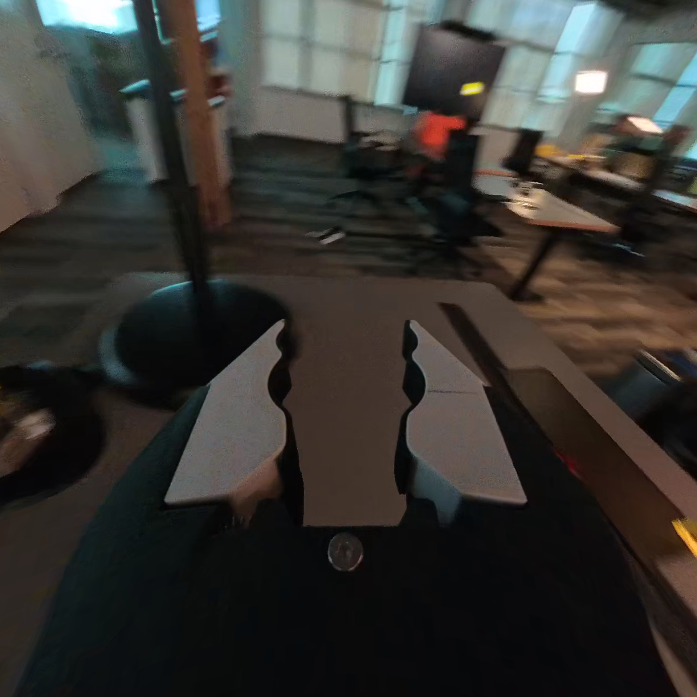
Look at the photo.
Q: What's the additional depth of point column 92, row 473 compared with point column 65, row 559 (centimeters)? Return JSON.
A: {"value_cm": 5}
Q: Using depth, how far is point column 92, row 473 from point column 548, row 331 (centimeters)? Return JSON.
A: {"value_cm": 254}
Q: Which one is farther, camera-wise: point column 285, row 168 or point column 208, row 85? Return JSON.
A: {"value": "point column 285, row 168"}
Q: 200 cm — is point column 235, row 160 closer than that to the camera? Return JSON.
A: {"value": false}
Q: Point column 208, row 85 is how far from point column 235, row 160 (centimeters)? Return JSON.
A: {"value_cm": 257}
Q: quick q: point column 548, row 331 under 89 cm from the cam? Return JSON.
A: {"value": false}
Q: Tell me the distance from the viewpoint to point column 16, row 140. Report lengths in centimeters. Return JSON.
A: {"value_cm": 207}
